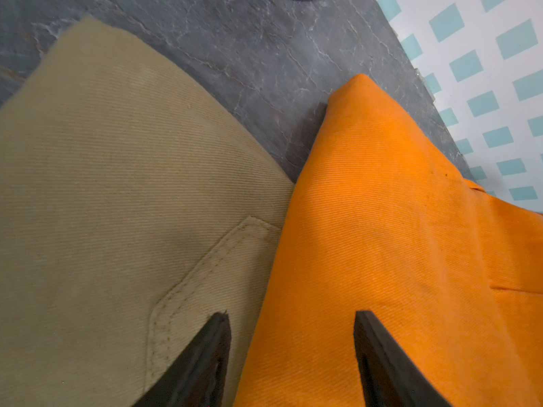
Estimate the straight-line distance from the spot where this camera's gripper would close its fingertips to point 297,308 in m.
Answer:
0.028

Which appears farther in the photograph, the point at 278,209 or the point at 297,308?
the point at 278,209

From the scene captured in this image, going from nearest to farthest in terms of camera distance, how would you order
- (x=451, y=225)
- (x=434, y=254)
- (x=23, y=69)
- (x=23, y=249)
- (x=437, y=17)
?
(x=23, y=249) → (x=23, y=69) → (x=434, y=254) → (x=451, y=225) → (x=437, y=17)

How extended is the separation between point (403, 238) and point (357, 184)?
5.2 cm

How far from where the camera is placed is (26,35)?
12.1 cm

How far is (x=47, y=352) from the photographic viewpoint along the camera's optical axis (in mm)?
99

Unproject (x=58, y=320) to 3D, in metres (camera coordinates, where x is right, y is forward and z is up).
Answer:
(-0.086, 0.101, -0.045)

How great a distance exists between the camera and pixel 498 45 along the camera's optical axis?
258 millimetres

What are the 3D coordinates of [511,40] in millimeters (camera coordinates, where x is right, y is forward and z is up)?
(291, 249, 186)

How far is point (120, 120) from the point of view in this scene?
11.7cm

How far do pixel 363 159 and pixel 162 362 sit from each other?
0.168 m

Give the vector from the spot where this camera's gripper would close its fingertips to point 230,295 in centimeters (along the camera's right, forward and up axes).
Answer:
(-3.0, 3.6, 0.0)

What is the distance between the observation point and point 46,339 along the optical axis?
0.326 ft

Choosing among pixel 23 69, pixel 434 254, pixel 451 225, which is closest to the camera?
pixel 23 69

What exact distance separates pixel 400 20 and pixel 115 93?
36.4cm

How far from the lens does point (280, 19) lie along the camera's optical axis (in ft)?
0.643

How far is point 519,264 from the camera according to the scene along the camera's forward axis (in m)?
0.224

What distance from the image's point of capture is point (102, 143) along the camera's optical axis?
0.368 feet

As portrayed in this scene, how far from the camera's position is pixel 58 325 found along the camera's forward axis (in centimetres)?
10.1

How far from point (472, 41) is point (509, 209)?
0.672 ft

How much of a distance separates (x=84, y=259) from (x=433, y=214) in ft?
0.822

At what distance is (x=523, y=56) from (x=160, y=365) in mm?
457

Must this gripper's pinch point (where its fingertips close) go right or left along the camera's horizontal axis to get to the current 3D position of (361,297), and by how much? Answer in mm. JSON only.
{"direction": "right", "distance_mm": 46}

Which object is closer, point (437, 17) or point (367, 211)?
point (367, 211)

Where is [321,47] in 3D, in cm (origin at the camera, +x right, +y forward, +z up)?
(5.0, 21.7, 14.3)

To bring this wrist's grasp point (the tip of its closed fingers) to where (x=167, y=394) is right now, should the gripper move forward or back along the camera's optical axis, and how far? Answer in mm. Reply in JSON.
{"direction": "back", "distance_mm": 35}

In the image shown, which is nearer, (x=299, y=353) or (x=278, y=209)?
(x=299, y=353)
